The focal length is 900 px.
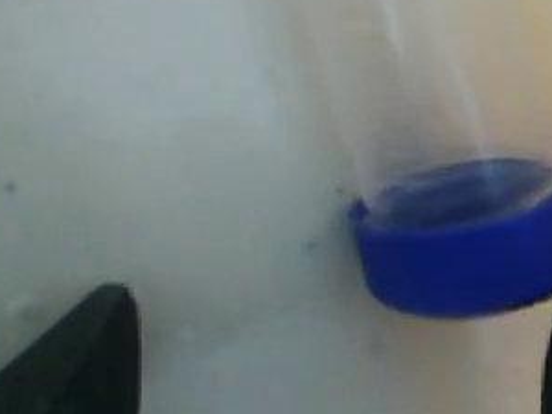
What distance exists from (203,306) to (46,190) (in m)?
0.027

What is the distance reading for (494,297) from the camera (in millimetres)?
112

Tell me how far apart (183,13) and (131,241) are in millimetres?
31

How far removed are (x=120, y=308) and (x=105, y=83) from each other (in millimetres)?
29

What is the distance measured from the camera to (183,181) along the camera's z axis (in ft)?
0.407

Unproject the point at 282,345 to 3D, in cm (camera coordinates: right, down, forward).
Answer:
(0.1, 2.0, 13.4)

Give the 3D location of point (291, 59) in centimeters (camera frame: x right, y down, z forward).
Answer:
(0.2, -2.0, 12.4)

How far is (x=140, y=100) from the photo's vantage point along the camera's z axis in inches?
4.73

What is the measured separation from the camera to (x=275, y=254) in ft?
0.426

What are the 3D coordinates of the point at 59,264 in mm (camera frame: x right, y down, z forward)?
(-28, 7, 122)

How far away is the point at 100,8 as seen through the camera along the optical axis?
116 mm

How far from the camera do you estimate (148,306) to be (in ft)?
0.417

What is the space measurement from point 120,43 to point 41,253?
0.095 ft

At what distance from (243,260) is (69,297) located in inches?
0.92

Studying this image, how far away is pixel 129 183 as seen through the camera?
122 mm

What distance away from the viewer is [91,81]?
0.387 feet

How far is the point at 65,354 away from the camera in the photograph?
9.9 cm

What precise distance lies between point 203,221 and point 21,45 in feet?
0.108
